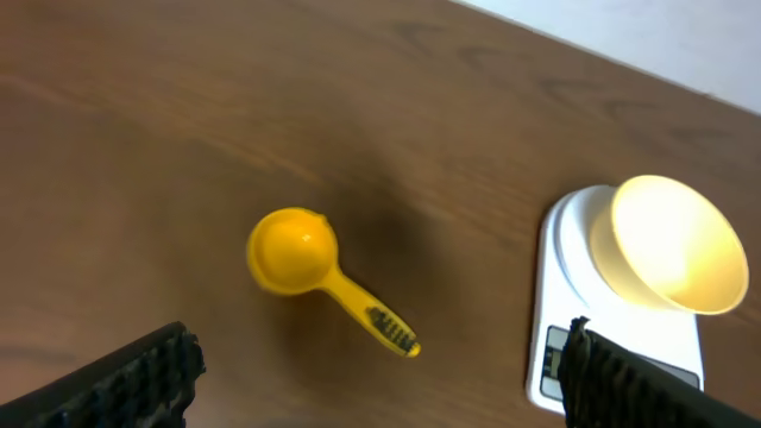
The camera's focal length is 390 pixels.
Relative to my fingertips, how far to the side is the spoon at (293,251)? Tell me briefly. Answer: My estimate is 7.2 centimeters to the left.
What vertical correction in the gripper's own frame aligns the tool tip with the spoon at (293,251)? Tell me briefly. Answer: The gripper should go 9.0 centimeters down.
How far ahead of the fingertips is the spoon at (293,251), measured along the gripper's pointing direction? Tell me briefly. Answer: Around 19.4 centimeters forward.
